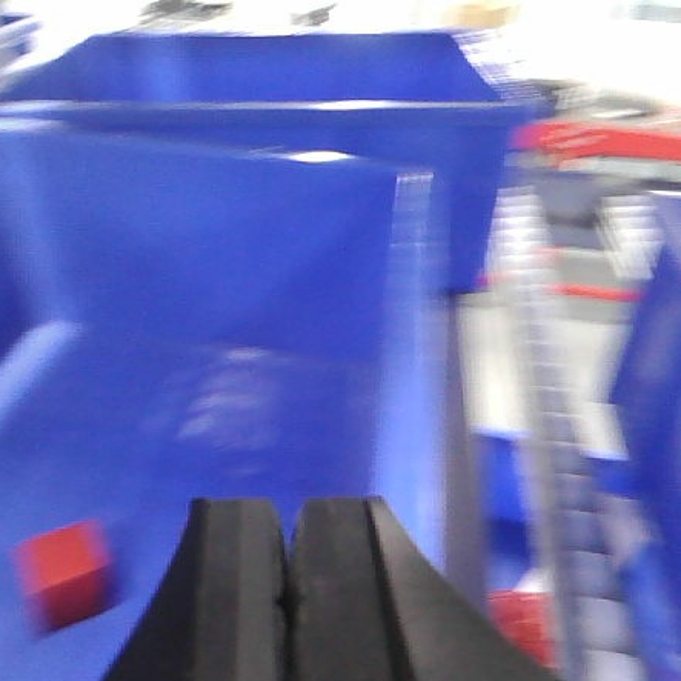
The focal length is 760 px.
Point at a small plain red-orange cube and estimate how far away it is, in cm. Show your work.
Pixel: (63, 564)
Edge pixels: (52, 530), (82, 619)
Apparent size = sqrt((82 - 52)^2 + (619 - 530)^2) = 94 px
True size ≈ 4.8 cm
Depth = focal length * true size / apparent size = 760 * 4.8 / 94 = 38.8 cm
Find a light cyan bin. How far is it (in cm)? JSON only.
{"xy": [57, 323], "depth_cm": 63.8}
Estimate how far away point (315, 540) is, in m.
0.104
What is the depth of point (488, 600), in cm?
40.3
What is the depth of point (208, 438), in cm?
53.0
